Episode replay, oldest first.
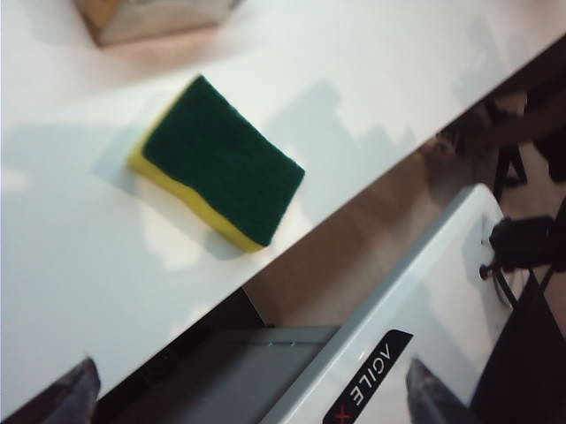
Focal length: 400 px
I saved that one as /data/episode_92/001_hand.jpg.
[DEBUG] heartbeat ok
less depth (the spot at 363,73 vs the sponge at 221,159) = the sponge at 221,159
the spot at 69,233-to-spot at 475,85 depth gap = 0.322 m
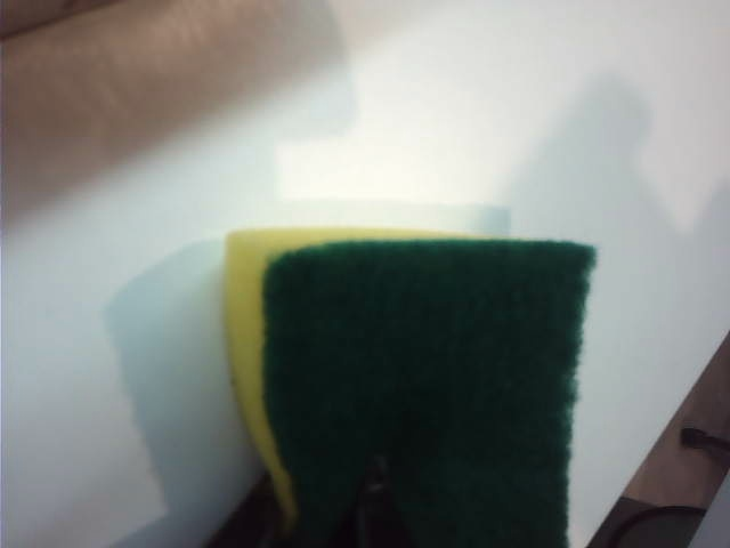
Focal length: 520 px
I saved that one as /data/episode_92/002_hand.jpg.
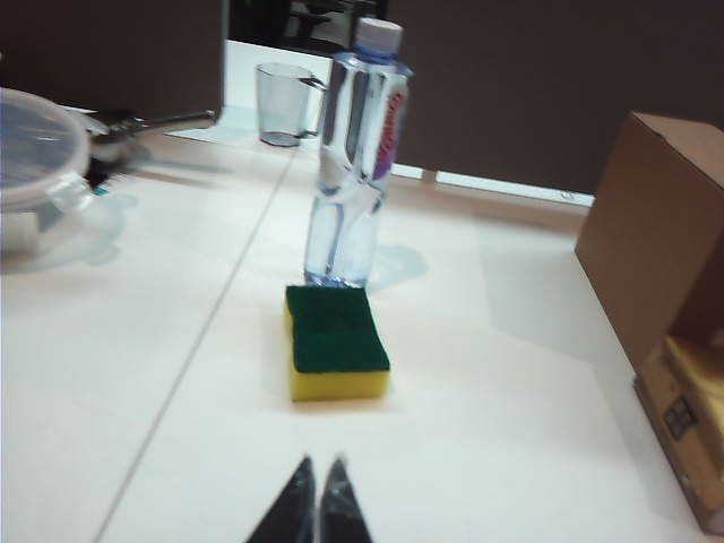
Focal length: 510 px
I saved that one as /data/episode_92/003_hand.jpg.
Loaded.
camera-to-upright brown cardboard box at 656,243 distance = 0.453 m
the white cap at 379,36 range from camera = 0.366 m
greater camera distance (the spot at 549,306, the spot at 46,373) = the spot at 549,306
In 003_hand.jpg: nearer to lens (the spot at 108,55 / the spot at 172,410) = the spot at 172,410
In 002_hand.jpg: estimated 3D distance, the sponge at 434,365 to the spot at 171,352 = 0.049 m
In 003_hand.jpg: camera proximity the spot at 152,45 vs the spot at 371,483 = the spot at 371,483
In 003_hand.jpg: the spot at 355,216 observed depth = 0.434 m
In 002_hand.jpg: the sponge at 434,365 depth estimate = 0.104 m
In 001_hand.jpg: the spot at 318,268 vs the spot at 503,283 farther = the spot at 318,268
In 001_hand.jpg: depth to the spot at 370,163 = 0.386 m
